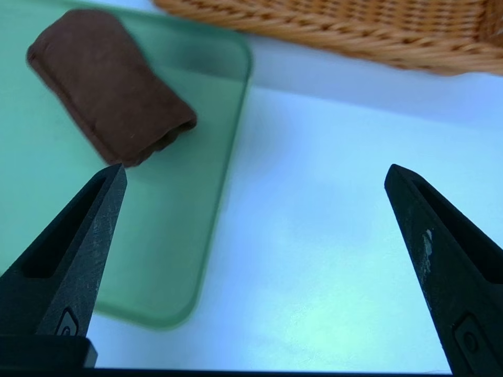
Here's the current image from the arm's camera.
Edge to edge, the brown plush bread roll spans 7.1 cm.
The image puts the brown plush bread roll at a depth of 24.6 cm.
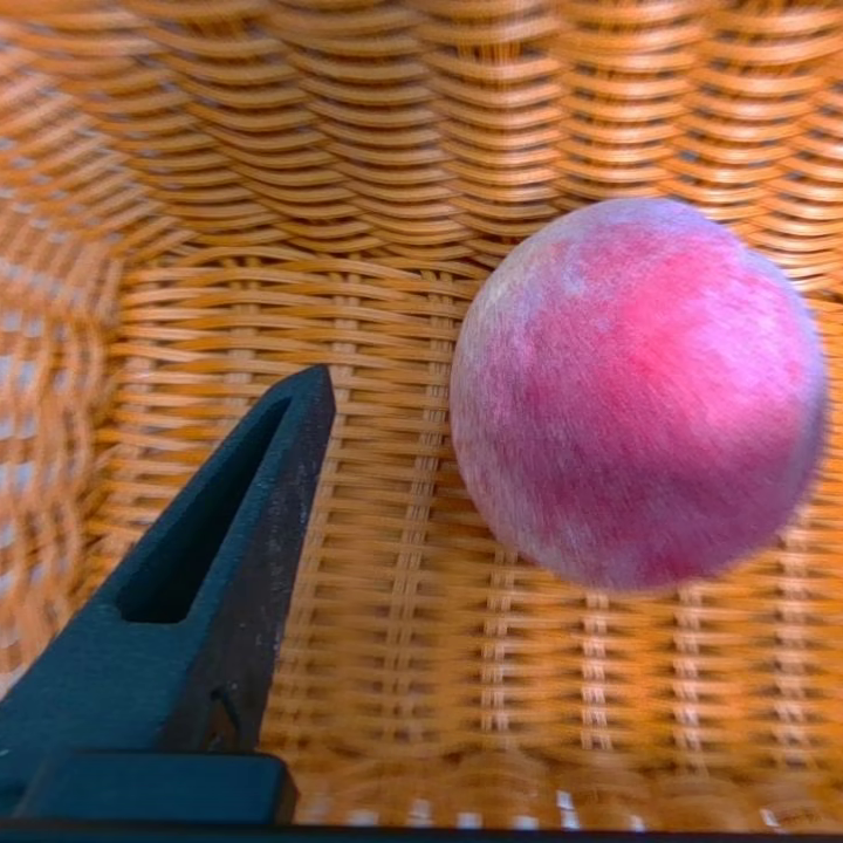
Edge to edge, the peach spans 6.4 cm.
The image puts the peach at a depth of 11.8 cm.
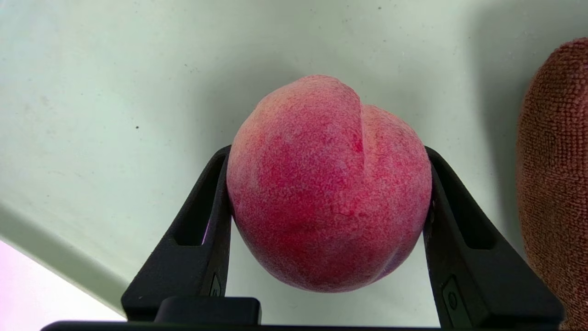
The image puts the brown plush bread roll at a depth of 9.6 cm.
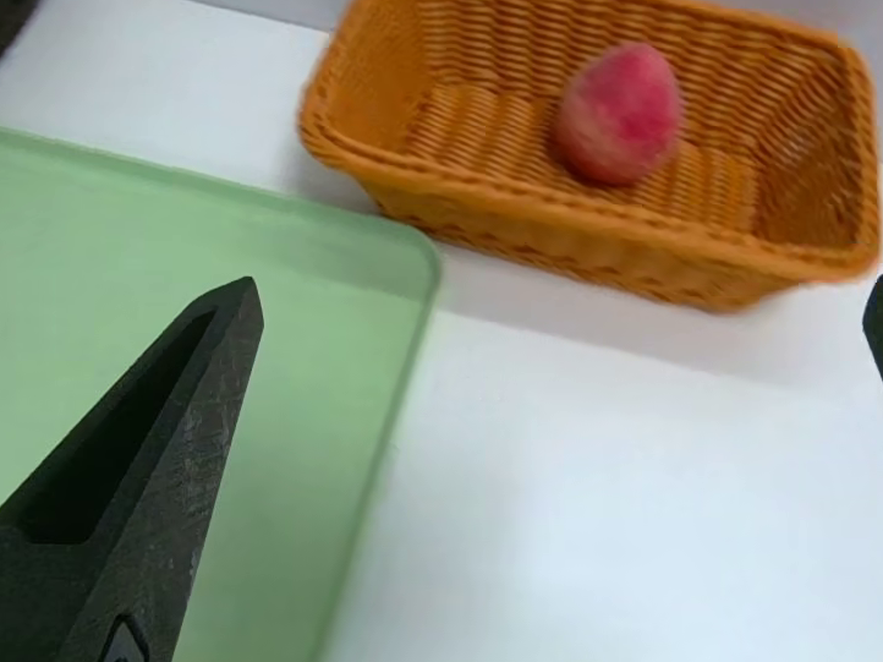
The image puts the basket located at [471, 29] at a depth of 49.8 cm.
